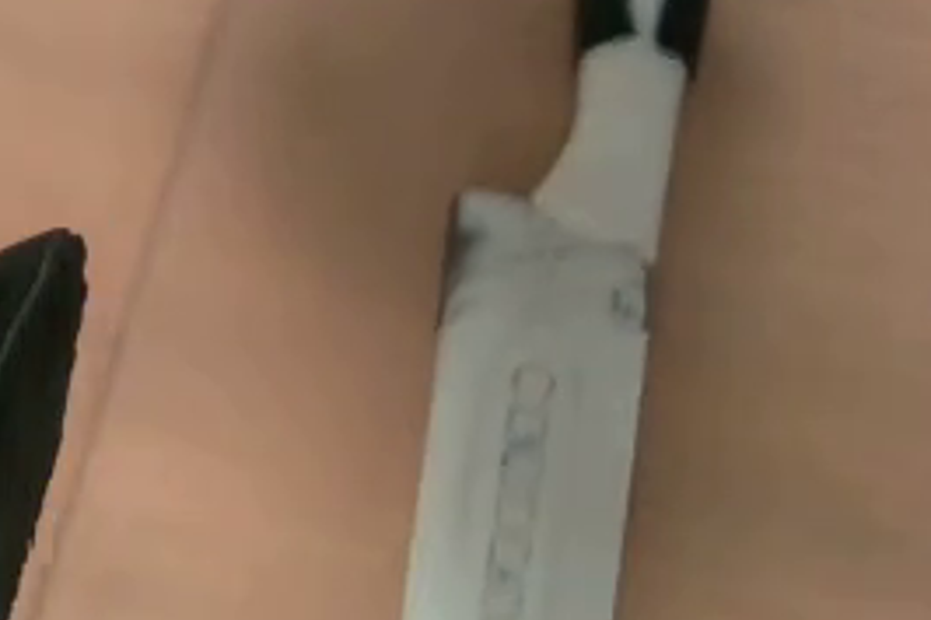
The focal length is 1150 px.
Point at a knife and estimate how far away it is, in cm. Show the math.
Position in the image: (533, 509)
Edges: (443, 312), (644, 341)
Apparent span = sqrt((644 - 443)^2 + (341 - 312)^2) = 203 px
Physical span ≈ 4.6 cm
Distance = focal length * physical span / apparent span = 1150 * 4.6 / 203 = 26.1 cm
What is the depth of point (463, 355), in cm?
26.1
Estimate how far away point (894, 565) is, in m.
0.259
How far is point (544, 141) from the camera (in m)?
0.288
